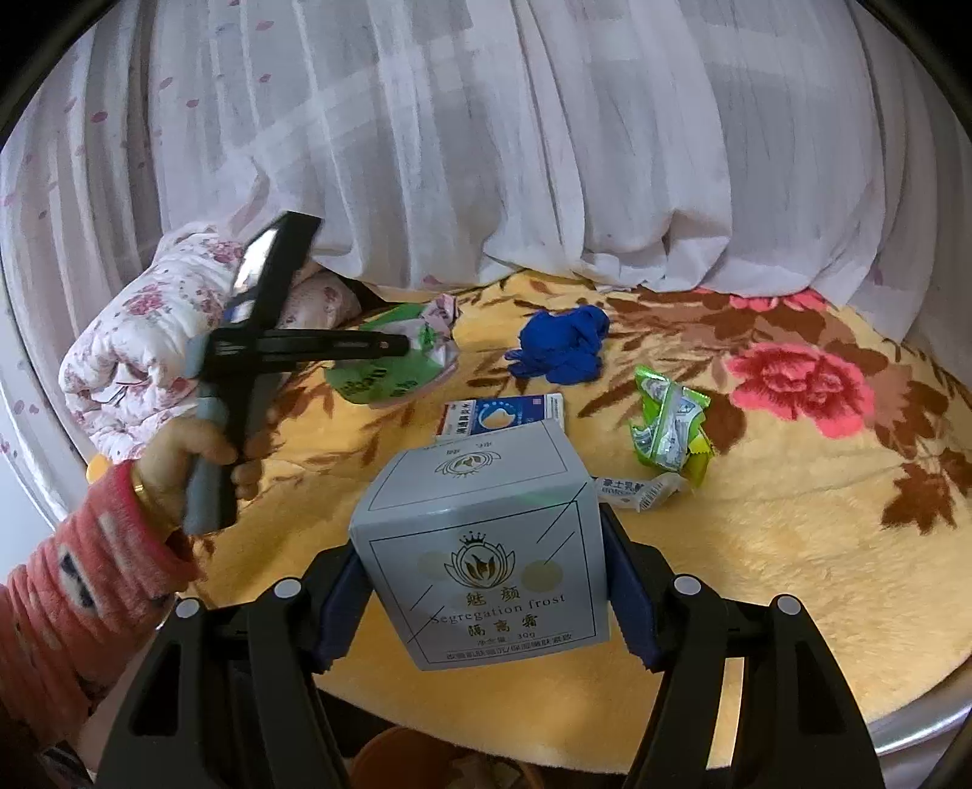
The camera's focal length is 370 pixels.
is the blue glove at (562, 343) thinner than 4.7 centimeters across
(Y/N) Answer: N
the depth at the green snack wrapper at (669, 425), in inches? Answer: 10.5 inches
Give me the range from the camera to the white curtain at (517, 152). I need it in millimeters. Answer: 456 millimeters
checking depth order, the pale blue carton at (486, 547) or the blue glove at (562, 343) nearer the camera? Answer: the pale blue carton
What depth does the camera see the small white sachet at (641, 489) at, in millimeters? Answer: 241 millimeters
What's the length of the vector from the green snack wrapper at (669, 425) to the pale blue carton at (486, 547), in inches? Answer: 9.0 inches
